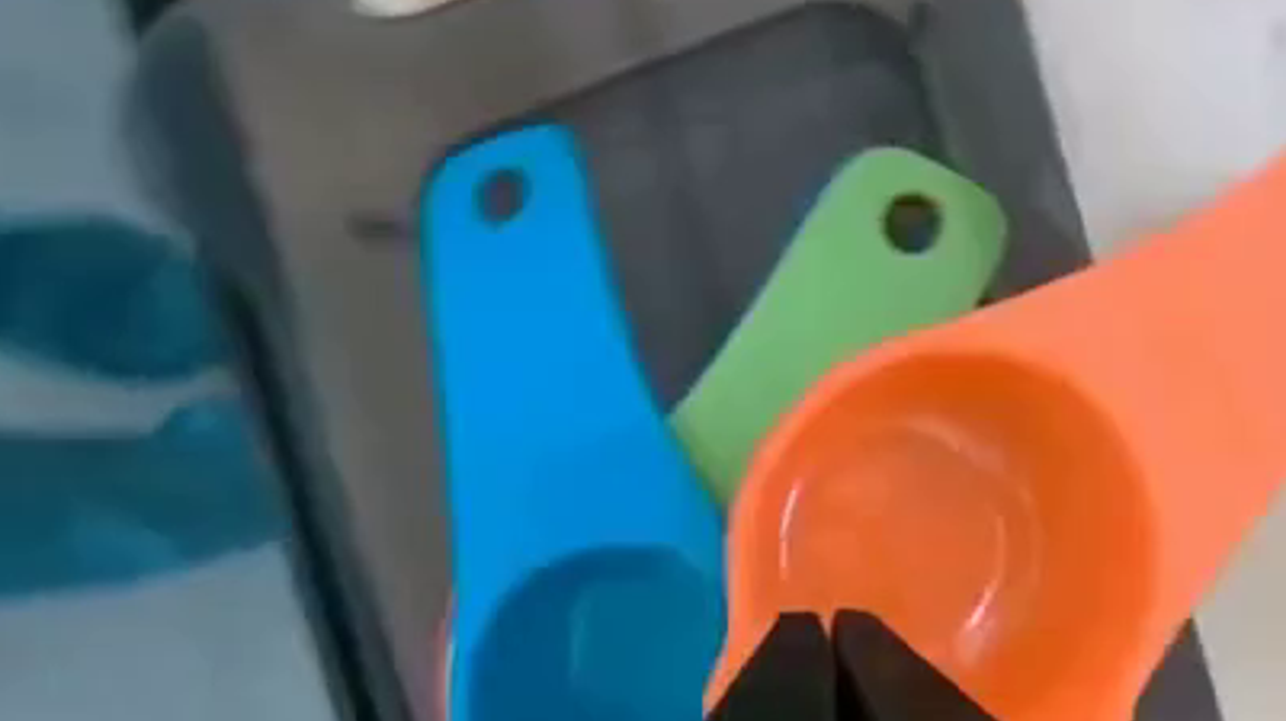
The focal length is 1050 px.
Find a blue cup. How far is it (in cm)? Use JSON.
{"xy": [543, 639], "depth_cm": 17.8}
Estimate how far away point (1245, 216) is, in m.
0.14
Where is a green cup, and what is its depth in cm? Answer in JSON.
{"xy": [848, 306], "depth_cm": 16.3}
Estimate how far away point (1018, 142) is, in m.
0.21
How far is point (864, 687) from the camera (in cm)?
8.6
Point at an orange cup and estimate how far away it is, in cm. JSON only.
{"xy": [963, 543], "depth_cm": 14.2}
